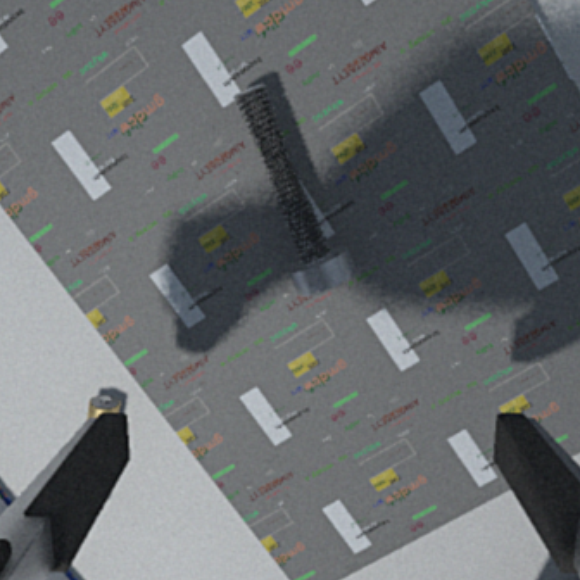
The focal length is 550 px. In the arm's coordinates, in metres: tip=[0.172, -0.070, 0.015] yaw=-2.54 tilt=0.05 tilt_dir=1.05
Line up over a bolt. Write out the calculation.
Bolt: at (304, 226)
Spot straight below the gripper: (315, 369)
Gap right in the picture ≈ -0.003 m
Gap up in the picture ≈ 0.049 m
Picture right, in the arm's axes = (cos(yaw), sin(yaw)) = (cos(-2.54), sin(-2.54)) = (-0.824, -0.566)
Picture up, in the arm's axes = (-sin(yaw), cos(yaw)) = (0.566, -0.824)
Move = gap right × picture right + gap up × picture up = -0.003 × (-0.824, -0.566) + 0.049 × (0.566, -0.824) = (0.030, -0.039) m
New position = tip + move = (0.172, -0.070) + (0.030, -0.039) = (0.202, -0.109) m
Length of the move = √(0.030² + (-0.039)²) = 0.049 m
Lined up before the move (within 0.02 m)? 0.049 ≥ 0.02, so no
